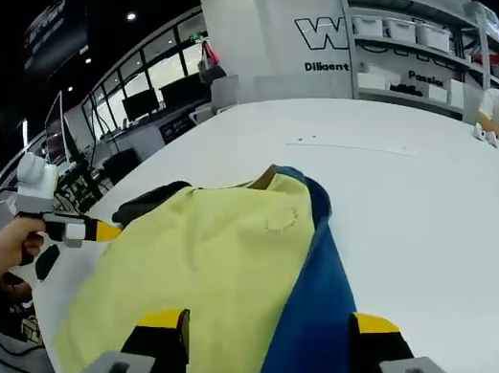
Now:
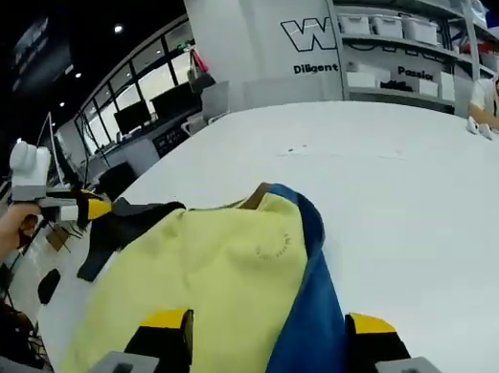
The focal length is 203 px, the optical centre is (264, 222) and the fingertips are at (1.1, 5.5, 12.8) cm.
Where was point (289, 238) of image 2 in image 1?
[298, 214]
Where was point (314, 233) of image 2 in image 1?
[322, 210]
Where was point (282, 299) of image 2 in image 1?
[288, 269]
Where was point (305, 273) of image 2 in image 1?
[311, 244]
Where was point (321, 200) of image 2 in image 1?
[329, 185]
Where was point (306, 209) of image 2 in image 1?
[315, 190]
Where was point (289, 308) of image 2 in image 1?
[296, 277]
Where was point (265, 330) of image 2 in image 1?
[271, 300]
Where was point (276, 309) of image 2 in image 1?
[282, 278]
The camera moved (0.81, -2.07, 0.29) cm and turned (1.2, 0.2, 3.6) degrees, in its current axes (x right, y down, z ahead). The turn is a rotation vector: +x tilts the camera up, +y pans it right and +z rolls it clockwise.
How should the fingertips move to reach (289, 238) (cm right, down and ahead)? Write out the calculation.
Match in image 1: (298, 214)
Lens distortion: small
With the camera's turn undone = (298, 214) rotated by (-1.2, -0.2, -3.6) degrees = (297, 216)
Disparity in y = 216 - 238 = -22 px
Pixels from centre = 216 - 222 = -6 px
Depth = (focal length * move down - pixels from centre * move ahead) / disparity = (203 * (-2.07) - (-6) * 0.29) / (-22) = (-420.21 - (-1.74)) / (-22) = -418.47 / (-22) = 19.0 cm
Right of the camera = (x - centre x) * depth / focal length = (289 - 264) * 19.0 / 203 = 2.3 cm
Down from the camera = (y - centre y) * depth / focal length = (238 - 222) * 19.0 / 203 = 1.5 cm
From the fingertips = (right, down, depth) - fingertips = (2.3, 1.5, 19.0) - (1.1, 5.5, 12.8) = (1.2, -4.0, 6.2) cm
Would closing now pinch that exact spot? no
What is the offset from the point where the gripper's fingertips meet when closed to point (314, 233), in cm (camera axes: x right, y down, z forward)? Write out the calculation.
Match in image 1: (322, 210)
Lens distortion: small
With the camera's turn undone = (322, 210) rotated by (-1.2, -0.2, -3.6) degrees = (320, 211)
Disparity in y = 211 - 233 = -22 px
Pixels from centre = 211 - 222 = -11 px
Depth = (focal length * move down - pixels from centre * move ahead) / disparity = (203 * (-2.07) - (-11) * 0.29) / (-22) = (-420.21 - (-3.19)) / (-22) = -417.02 / (-22) = 19.0 cm
Right of the camera = (x - centre x) * depth / focal length = (314 - 264) * 19.0 / 203 = 4.7 cm
Down from the camera = (y - centre y) * depth / focal length = (233 - 222) * 19.0 / 203 = 1.0 cm
From the fingertips = (right, down, depth) - fingertips = (4.7, 1.0, 19.0) - (1.1, 5.5, 12.8) = (3.6, -4.5, 6.2) cm
Would closing now pinch that exact spot? no
